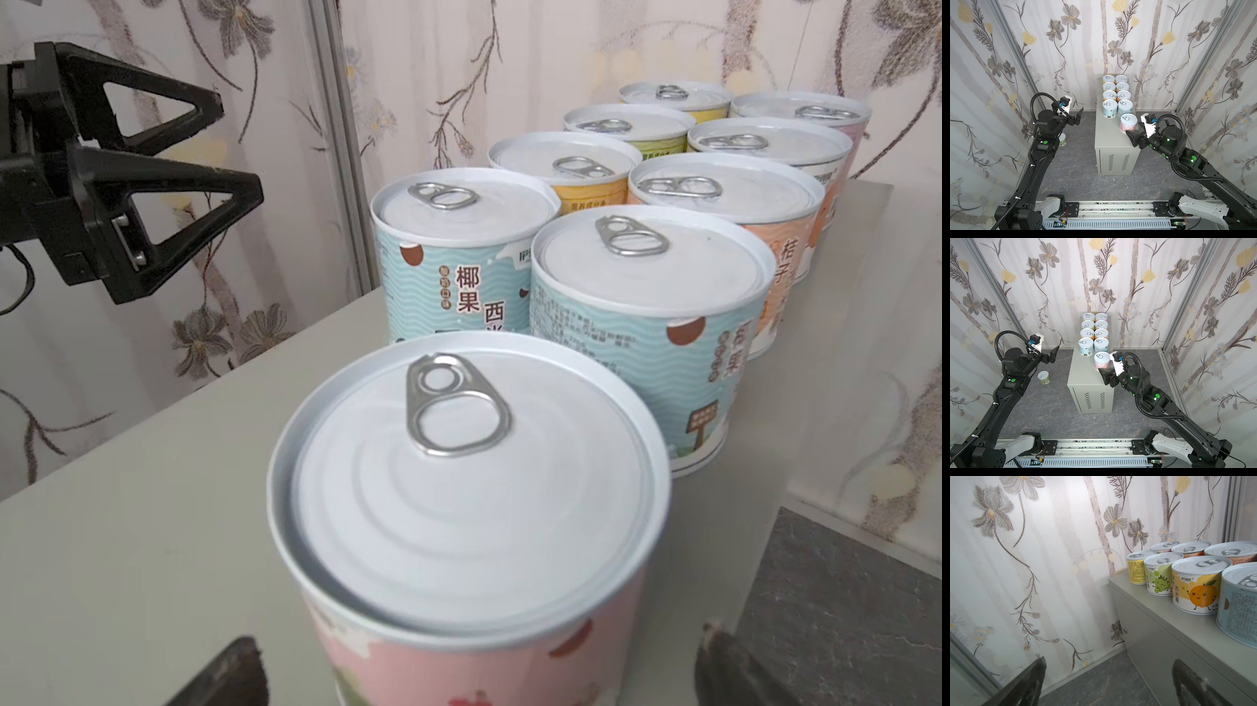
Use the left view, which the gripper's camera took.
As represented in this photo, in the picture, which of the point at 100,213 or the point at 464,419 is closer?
the point at 464,419

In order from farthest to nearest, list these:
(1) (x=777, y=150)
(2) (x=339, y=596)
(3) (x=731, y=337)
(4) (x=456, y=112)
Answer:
(4) (x=456, y=112)
(1) (x=777, y=150)
(3) (x=731, y=337)
(2) (x=339, y=596)

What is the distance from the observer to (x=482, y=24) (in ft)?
2.044

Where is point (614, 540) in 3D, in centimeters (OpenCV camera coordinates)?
(2.4, 2.9, 8.2)

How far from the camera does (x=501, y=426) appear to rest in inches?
4.07

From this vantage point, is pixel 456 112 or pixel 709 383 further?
pixel 456 112

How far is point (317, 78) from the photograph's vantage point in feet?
2.551

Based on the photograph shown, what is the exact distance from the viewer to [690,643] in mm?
128

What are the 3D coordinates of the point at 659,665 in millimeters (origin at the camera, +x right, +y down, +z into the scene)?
(47, 73, 124)

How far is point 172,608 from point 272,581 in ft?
0.087

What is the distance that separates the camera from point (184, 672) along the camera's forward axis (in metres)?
0.129

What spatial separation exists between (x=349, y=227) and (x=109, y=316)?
1.250 feet

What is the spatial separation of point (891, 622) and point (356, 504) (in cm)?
60.4

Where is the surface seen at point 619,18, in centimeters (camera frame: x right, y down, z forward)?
(15.1, -31.7, 53.0)

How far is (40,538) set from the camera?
163 millimetres

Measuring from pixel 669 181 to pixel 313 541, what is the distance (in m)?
0.203

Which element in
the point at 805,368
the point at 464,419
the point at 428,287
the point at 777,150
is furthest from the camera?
the point at 777,150

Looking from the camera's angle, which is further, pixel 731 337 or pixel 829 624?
pixel 829 624

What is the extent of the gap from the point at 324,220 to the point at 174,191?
63.6cm

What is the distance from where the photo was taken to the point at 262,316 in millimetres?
833

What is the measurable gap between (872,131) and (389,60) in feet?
1.881

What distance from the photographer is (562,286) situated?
0.492 ft

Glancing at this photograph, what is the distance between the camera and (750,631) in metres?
0.472
